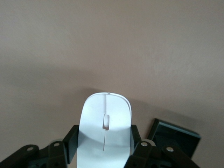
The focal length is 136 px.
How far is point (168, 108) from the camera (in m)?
0.207
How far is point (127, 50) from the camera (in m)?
0.198
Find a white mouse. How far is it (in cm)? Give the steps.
Position in the image: (105, 108)
Edge pixels: (78, 130), (130, 130)
Apparent size = 130 − 78 = 52 px
Real size ≈ 5.7 cm
Distance = focal length × real size ÷ apparent size = 136 × 5.7 ÷ 52 = 14.9 cm
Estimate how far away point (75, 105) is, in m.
0.205
